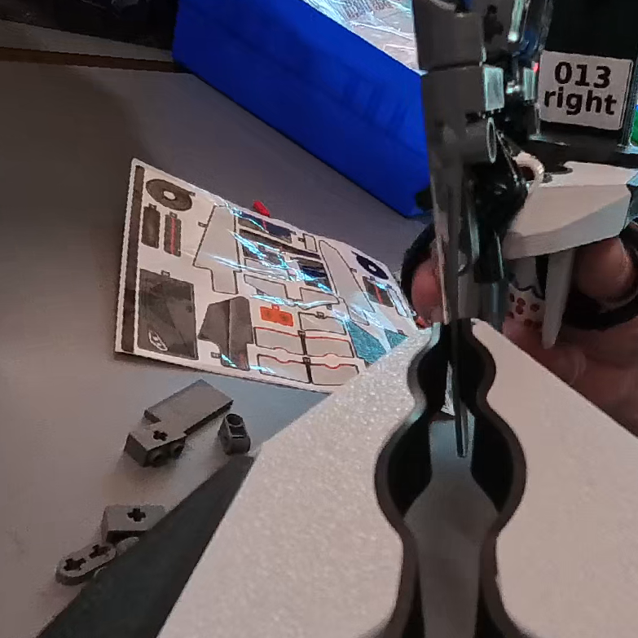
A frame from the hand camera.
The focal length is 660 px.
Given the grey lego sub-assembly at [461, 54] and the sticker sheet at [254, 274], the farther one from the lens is the sticker sheet.
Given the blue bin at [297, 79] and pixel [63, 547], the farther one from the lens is the blue bin at [297, 79].
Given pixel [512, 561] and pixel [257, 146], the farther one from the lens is pixel [257, 146].
